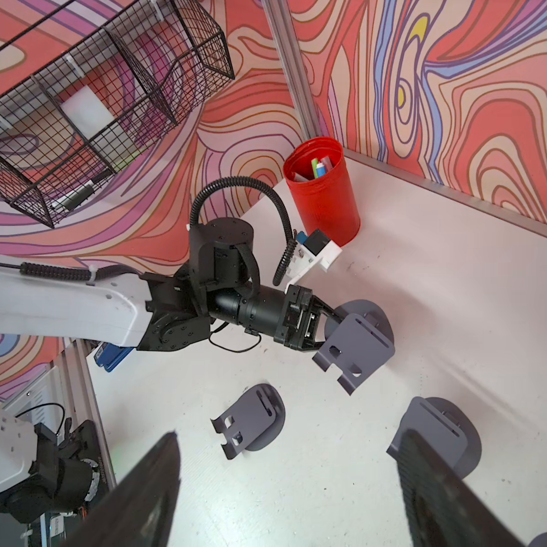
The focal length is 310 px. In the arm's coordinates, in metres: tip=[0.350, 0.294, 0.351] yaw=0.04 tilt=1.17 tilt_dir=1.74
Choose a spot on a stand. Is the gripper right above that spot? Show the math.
Stand: at (358, 348)
Going straight down, the gripper lands at: (381, 517)
Error right in the image ≈ 0.007 m (measured parallel to the ground, though from here the point appears left of the landing spot)
Error up in the image ≈ 0.135 m
Image right, in the arm's axes = (cos(yaw), sin(yaw)) = (cos(0.04), sin(0.04)) = (0.999, 0.040)
Image up, in the arm's axes = (-sin(yaw), cos(yaw)) = (-0.040, 0.999)
Move = error right × image right + error up × image up = 0.007 × (0.999, 0.040) + 0.135 × (-0.040, 0.999) = (0.002, 0.135) m
New position = tip + move = (0.350, 0.294) + (0.002, 0.135) = (0.352, 0.429) m
Distance to move = √(0.002² + 0.135²) = 0.135 m
Lined up (within 0.02 m)? 0.135 ≥ 0.02, so no
